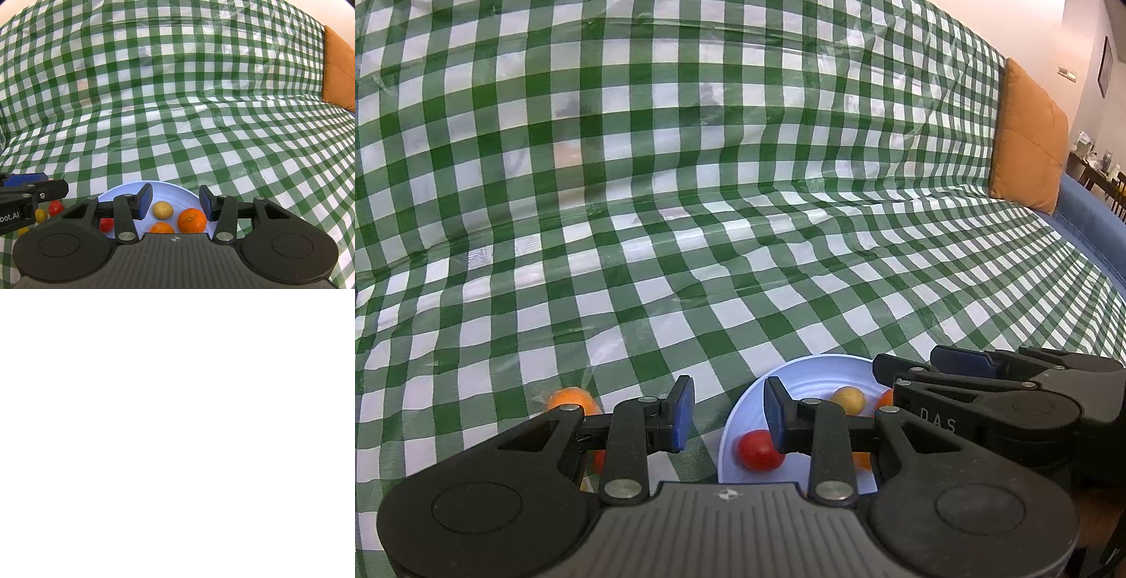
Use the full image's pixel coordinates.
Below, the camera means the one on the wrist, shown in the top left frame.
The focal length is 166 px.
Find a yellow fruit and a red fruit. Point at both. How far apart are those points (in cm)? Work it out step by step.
Yellow fruit: pixel (163, 210), depth ≈ 20.9 cm
Red fruit: pixel (106, 224), depth ≈ 18.9 cm
Difference across the image ≈ 7.7 cm
Depth difference = 20.9 - 18.9 = 2.0 cm
Straight-line distance = √(difference across the image² + depth difference²) = √(7.7² + 2.0²) = 8.0 cm
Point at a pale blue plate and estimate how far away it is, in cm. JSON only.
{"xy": [177, 189], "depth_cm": 23.1}
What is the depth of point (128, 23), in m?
0.333
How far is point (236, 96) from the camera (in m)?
0.494
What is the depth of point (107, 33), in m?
0.329
